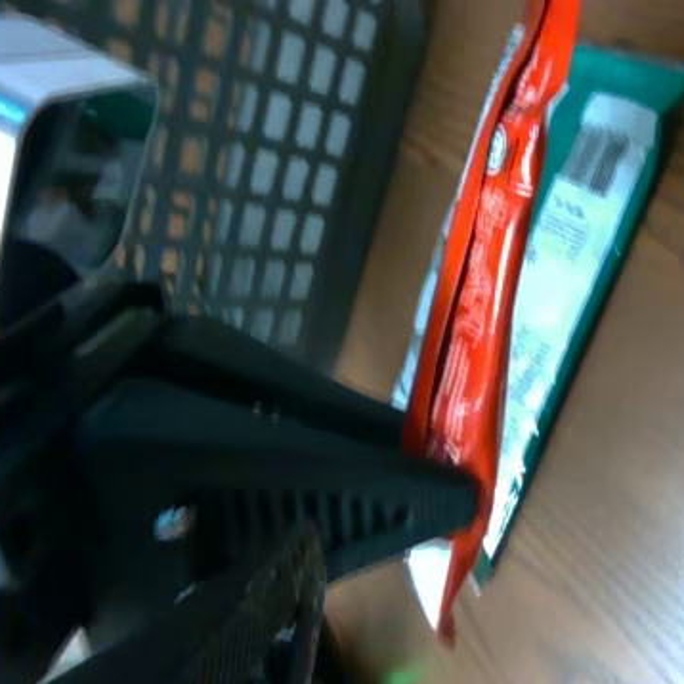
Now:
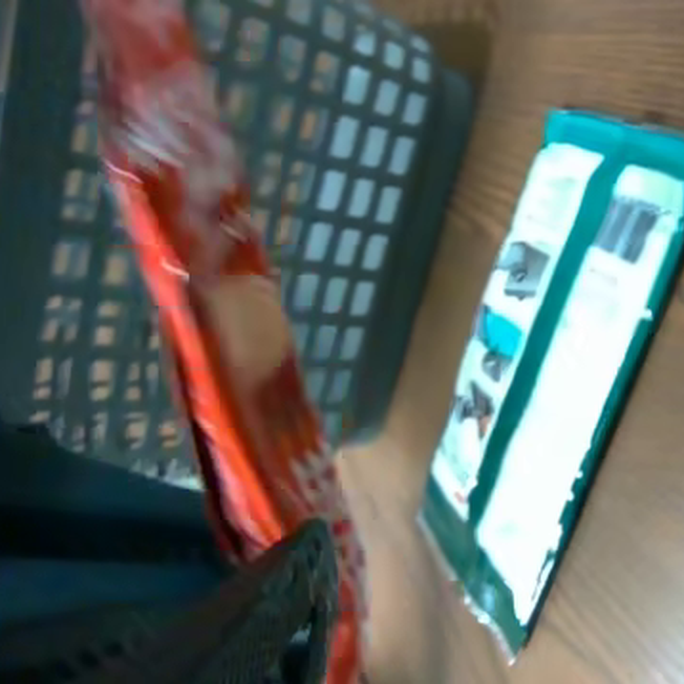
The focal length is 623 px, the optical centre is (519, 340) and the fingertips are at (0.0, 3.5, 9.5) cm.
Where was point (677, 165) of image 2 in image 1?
[647, 93]
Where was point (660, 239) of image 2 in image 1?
[629, 170]
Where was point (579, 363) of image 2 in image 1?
[545, 298]
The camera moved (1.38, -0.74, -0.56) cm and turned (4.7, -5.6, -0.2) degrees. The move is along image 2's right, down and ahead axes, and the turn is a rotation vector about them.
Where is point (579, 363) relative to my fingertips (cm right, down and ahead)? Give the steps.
In image 1: (545, 298)
Lens distortion: small
Corrected for the turn = (545, 298) rotated by (-4.7, 5.6, 0.2) degrees = (606, 349)
Parallax in x = 606 - 579 = 27 px
Pixels from centre = 606 - 519 = 87 px
Depth = (focal length * move right - pixels from centre * move ahead) / parallax = (623 * 1.38 - 87 * (-0.56)) / 27 = (859.74 - (-48.72)) / 27 = 908.46 / 27 = 33.6 cm
Right of the camera = (x - centre x) * depth / focal length = (579 - 519) * 33.6 / 623 = 3.2 cm
Down from the camera = (y - centre y) * depth / focal length = (363 - 340) * 33.6 / 623 = 1.2 cm
Offset = (right, down, depth) - fingertips = (3.2, 1.2, 33.6) - (0.0, 3.5, 9.5) = (3.2, -2.3, 24.1) cm
Would the fingertips close on that exact spot? no
